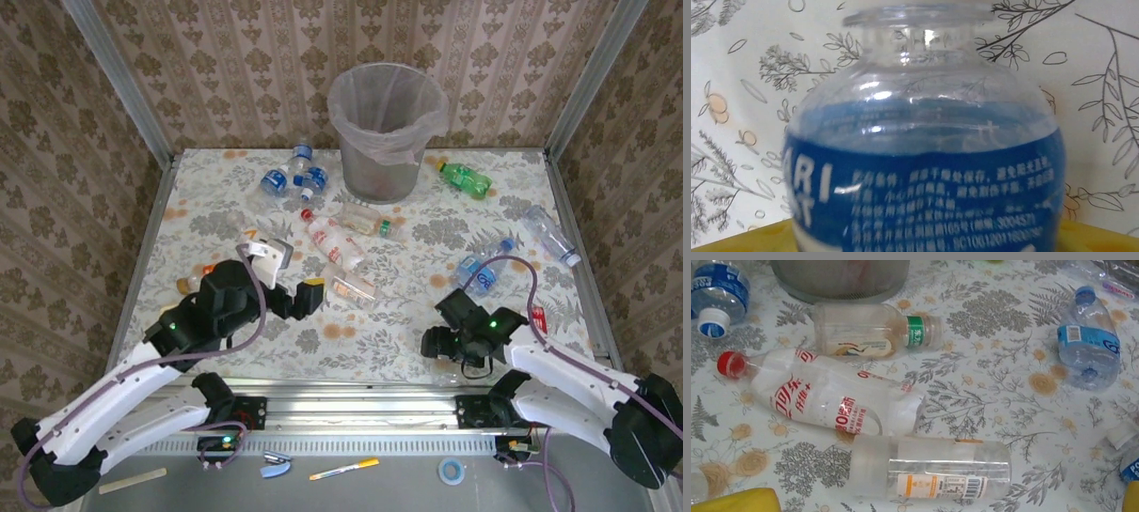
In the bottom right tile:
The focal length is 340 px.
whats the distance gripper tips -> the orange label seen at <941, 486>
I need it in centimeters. roughly 23.0 centimetres
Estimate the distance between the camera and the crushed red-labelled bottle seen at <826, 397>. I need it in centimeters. roughly 35.5 centimetres
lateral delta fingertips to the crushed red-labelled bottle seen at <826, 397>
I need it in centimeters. 12.4 centimetres left
